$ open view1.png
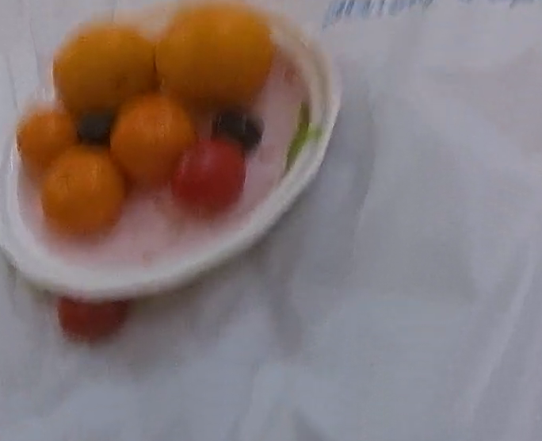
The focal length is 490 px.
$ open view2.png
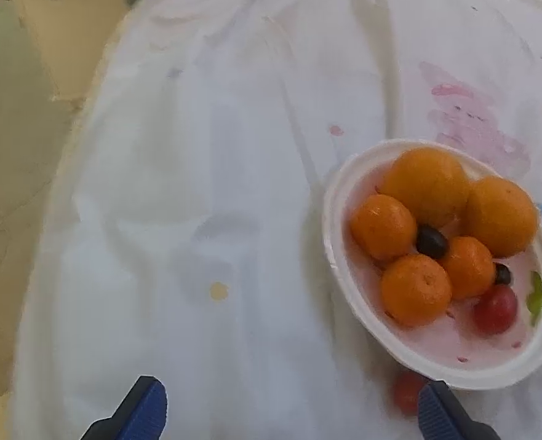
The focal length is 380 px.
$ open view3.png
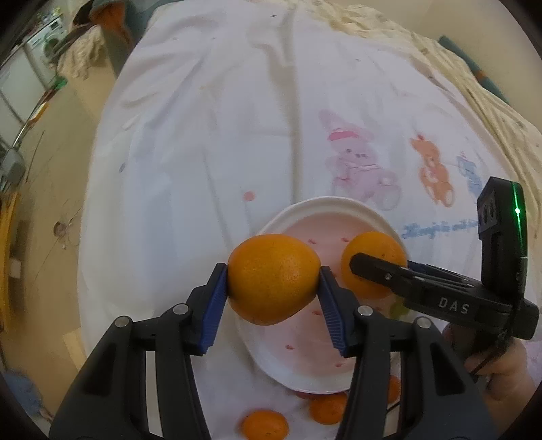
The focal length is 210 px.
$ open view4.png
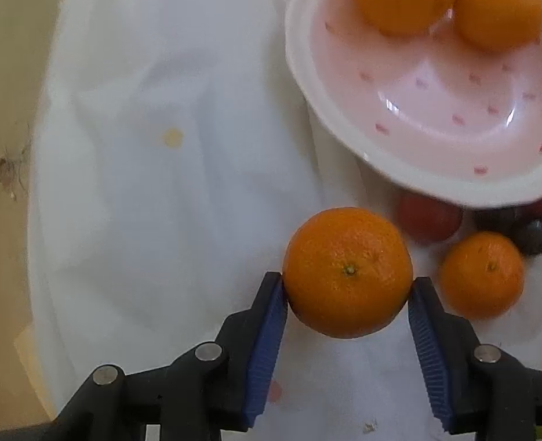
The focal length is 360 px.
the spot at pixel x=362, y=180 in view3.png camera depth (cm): 24.6
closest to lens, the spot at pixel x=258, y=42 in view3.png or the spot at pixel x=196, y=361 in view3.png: spot at pixel x=196, y=361 in view3.png
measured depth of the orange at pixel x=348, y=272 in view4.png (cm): 10.3
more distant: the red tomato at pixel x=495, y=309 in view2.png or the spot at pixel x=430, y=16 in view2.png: spot at pixel x=430, y=16 in view2.png
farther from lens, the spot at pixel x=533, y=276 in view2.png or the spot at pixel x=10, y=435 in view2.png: spot at pixel x=533, y=276 in view2.png
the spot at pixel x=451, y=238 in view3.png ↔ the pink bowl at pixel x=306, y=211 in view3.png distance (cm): 26.0
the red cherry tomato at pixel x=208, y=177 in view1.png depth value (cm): 22.0
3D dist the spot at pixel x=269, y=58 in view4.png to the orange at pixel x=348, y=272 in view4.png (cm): 13.8
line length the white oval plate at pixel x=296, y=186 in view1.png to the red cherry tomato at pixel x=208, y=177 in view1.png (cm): 4.2
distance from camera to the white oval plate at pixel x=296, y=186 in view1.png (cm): 20.3
